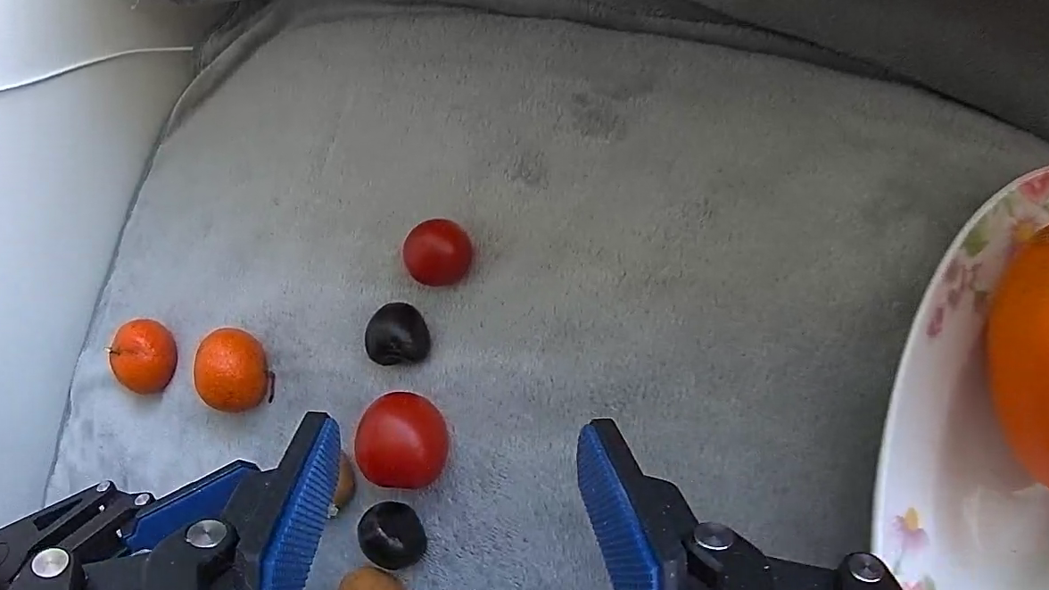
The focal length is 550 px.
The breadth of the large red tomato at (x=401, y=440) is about 31 millimetres.
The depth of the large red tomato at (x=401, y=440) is 171 millimetres.
